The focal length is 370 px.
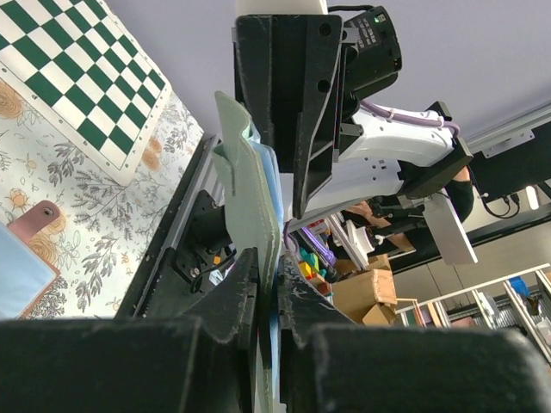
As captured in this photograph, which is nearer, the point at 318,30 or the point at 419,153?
the point at 318,30

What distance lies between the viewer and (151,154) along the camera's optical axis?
593mm

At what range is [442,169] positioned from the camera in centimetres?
50.3

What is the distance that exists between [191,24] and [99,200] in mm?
438

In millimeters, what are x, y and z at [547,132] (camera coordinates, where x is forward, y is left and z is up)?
(891, -654, 177)

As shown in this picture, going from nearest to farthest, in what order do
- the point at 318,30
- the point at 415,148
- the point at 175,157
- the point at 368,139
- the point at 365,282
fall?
1. the point at 318,30
2. the point at 368,139
3. the point at 415,148
4. the point at 175,157
5. the point at 365,282

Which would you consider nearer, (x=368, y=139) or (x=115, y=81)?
(x=368, y=139)

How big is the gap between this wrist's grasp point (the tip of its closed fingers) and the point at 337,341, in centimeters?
11.7

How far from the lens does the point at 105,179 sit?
0.479 metres

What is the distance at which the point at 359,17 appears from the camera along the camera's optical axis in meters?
0.303

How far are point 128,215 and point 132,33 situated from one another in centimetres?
42.8

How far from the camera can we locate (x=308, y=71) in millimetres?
216

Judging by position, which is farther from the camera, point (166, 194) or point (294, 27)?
point (166, 194)

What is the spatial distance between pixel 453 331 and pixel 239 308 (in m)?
0.058

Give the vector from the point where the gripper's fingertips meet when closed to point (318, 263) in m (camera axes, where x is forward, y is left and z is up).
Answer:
(0.873, -0.120, -0.138)

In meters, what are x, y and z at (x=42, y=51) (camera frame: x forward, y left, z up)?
(0.472, 0.301, 0.201)

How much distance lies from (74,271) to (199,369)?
0.404 m

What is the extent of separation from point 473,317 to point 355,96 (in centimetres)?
453.2

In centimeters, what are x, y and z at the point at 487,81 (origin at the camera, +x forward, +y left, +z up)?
(76.0, -43.5, 25.7)

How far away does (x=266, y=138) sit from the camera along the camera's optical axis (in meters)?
0.210

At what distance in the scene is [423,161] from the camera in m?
0.496

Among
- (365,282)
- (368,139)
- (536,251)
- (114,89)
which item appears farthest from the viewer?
(536,251)

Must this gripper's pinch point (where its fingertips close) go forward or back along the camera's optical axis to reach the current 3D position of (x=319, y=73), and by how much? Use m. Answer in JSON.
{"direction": "forward", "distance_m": 0.066}

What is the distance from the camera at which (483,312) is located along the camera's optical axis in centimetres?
395.8

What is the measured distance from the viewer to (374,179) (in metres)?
0.545

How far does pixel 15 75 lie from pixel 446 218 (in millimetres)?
1048

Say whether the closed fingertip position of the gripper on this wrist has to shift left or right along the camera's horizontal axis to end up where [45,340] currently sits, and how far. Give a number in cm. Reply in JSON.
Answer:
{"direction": "left", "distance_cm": 1.7}
